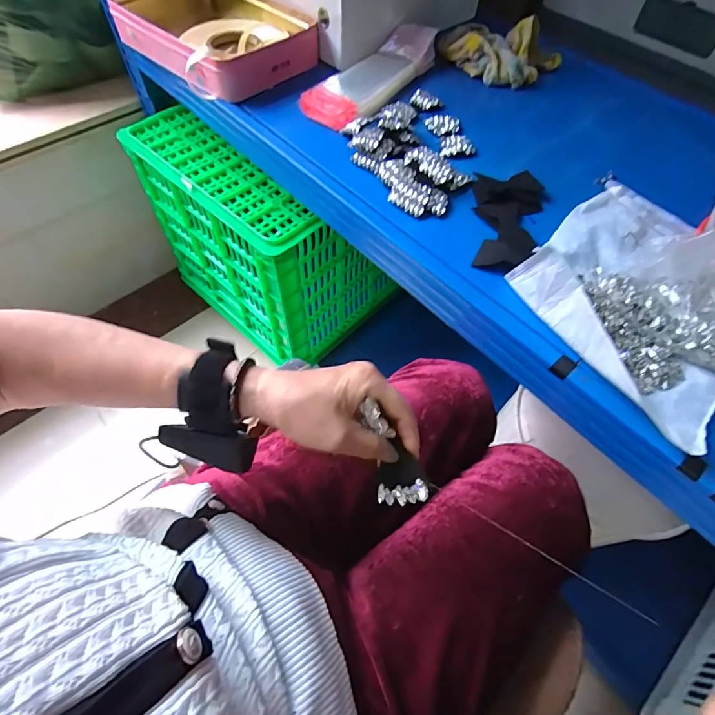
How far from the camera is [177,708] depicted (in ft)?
0.553

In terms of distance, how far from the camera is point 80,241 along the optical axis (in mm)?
1002

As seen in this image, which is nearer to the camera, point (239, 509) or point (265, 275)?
point (239, 509)

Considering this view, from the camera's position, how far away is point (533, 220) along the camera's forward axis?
1.688ft

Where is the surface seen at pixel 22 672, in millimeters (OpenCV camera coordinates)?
(-123, 116, 151)

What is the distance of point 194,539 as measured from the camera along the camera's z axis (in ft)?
0.975

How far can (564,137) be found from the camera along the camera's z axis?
619mm

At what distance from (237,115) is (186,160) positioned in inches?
7.16

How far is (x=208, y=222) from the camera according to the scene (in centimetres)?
76.1

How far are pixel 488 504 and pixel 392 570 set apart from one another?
0.114m

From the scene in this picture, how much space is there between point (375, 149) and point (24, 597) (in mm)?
550

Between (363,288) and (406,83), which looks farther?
(363,288)

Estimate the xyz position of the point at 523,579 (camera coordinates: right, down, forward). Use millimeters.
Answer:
(146, 196, 365)

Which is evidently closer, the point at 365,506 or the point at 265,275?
the point at 365,506

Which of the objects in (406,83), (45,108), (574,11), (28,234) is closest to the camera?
(406,83)

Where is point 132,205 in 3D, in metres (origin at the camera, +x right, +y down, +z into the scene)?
(-0.529, -0.358, 0.971)

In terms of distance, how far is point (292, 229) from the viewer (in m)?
0.665

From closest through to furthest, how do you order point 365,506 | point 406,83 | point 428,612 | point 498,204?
1. point 428,612
2. point 365,506
3. point 498,204
4. point 406,83

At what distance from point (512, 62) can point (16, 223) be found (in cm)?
104.6

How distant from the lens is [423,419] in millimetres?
444

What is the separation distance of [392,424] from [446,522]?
169 millimetres

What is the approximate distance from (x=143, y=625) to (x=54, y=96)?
1.034 metres

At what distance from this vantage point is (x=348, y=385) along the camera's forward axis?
0.285 meters
